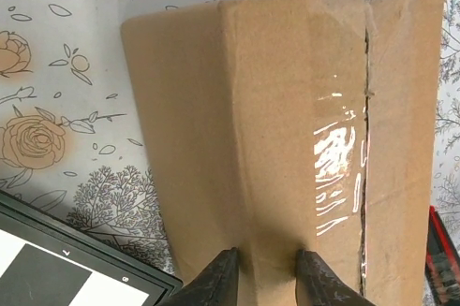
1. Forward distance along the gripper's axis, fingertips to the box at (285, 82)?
approx. 24 mm
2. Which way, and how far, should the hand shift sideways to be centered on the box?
5 mm right
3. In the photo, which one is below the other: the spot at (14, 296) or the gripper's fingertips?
the spot at (14, 296)
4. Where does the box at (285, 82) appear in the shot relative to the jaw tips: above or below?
above
